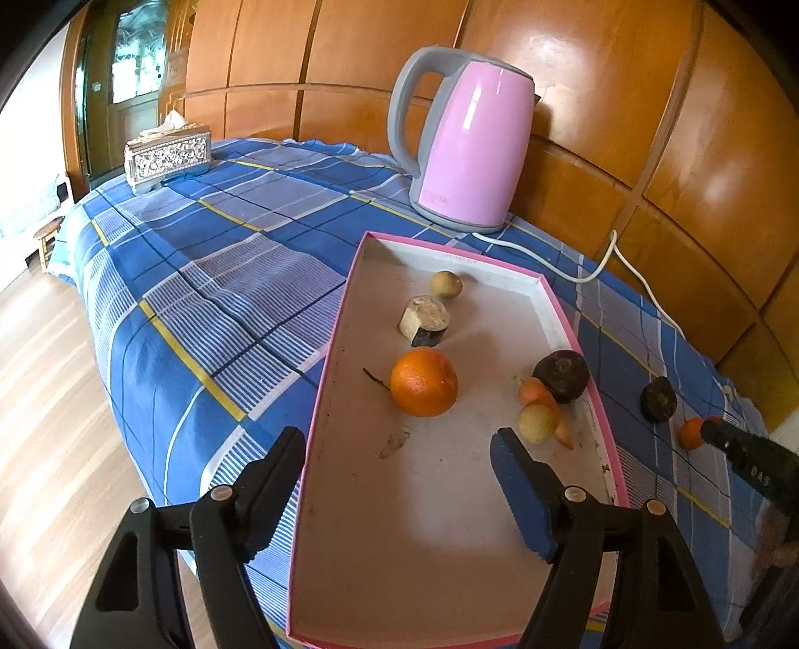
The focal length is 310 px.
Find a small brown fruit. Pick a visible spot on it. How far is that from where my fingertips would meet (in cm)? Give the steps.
Where the fingertips would meet: at (396, 427), depth ≈ 13.1 cm
Small brown fruit: at (446, 284), depth ≈ 25.2 cm
Ahead = object depth − fingertip depth = 25.2 − 13.1 = 12.1 cm
Right of the fingertips ≈ 4.2 cm
Down from the fingertips ≈ -8.8 cm
Distance = √(ahead² + right² + down²) = √(12.1² + 4.2² + (-8.8)²) = 15.5 cm
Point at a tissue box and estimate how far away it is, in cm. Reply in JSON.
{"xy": [167, 157], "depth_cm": 34.2}
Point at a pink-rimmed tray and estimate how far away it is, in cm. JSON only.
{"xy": [319, 415], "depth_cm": 15.0}
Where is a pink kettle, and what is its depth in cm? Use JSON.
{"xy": [467, 145], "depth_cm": 30.1}
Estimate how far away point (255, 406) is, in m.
0.166
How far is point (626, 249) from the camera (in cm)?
41.4
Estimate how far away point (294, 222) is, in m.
0.326
